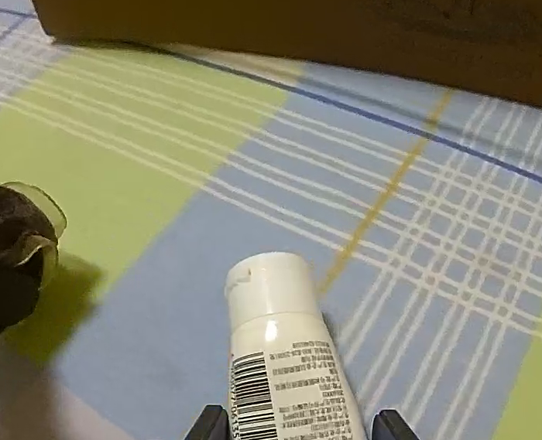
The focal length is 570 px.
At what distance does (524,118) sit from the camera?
25.0 cm

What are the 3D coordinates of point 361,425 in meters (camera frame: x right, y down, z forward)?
(0.021, 0.049, 0.131)

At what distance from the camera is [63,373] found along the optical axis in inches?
7.57

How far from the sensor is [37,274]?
186 millimetres

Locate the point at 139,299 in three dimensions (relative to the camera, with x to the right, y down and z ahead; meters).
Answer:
(-0.049, 0.029, 0.210)

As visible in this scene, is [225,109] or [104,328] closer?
[104,328]

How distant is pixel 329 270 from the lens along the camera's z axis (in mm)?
210

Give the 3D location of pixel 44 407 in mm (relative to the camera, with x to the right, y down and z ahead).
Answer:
(-80, 64, 184)

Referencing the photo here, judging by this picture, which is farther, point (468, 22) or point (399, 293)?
point (468, 22)

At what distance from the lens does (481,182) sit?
23.0 cm

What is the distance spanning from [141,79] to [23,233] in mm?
143

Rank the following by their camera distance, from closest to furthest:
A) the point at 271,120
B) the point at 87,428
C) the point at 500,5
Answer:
the point at 87,428, the point at 500,5, the point at 271,120

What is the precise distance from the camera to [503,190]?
225 mm

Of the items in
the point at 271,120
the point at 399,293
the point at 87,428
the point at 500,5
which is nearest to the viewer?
the point at 87,428

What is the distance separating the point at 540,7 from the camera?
21.3cm

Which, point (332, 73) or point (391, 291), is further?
point (332, 73)

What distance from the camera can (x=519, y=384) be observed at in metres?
0.173

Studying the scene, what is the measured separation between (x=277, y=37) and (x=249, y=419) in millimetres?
205

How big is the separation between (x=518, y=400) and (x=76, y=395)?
0.491 ft

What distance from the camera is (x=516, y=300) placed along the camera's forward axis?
19.4 centimetres

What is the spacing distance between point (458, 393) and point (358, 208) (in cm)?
8.5

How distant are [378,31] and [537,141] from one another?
0.088 meters

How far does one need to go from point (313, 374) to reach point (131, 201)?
0.443 ft
